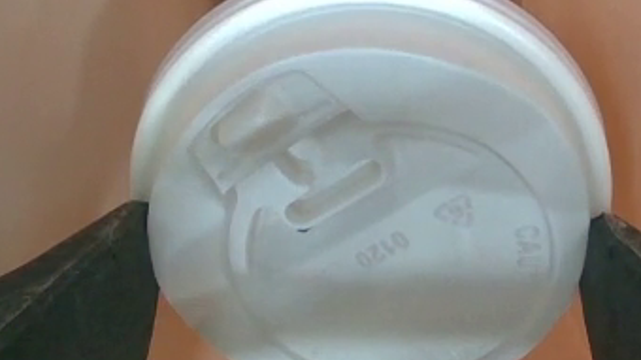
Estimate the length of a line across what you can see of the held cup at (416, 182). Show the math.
Real size ≈ 8.1 cm
Edges: (132, 182), (609, 182)
Size in the image = 609 - 132 = 477 px
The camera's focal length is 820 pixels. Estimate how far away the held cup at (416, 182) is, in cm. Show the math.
Depth = focal length * real size / size in the image = 820 * 8.1 / 477 = 13.9 cm
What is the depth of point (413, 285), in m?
0.146
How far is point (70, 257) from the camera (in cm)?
11.5
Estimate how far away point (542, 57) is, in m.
0.133
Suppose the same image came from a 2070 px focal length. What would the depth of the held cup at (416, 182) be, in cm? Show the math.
Depth = focal length * real size / size in the image = 2070 * 8.1 / 477 = 35.2 cm
